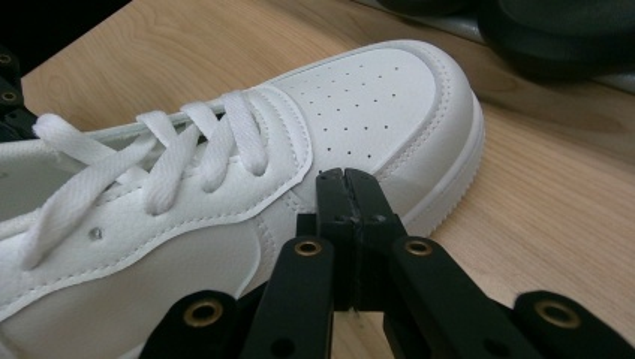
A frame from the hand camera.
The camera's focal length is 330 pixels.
**Who is nearer to the camera, the surface at column 421, row 187 or the surface at column 626, row 148?**
the surface at column 421, row 187

**What depth would a depth sensor at the camera report for the surface at column 271, row 252? Roughly is fine.**
approx. 103mm

**Please identify which of the surface at column 619, row 135 and the surface at column 23, row 289 is nearest the camera.**
the surface at column 23, row 289

**depth of the surface at column 466, row 154
Roughly is fine.**
approx. 130mm

**What's the camera's distance to the surface at column 385, row 343? Roughly is fine.**
approx. 130mm

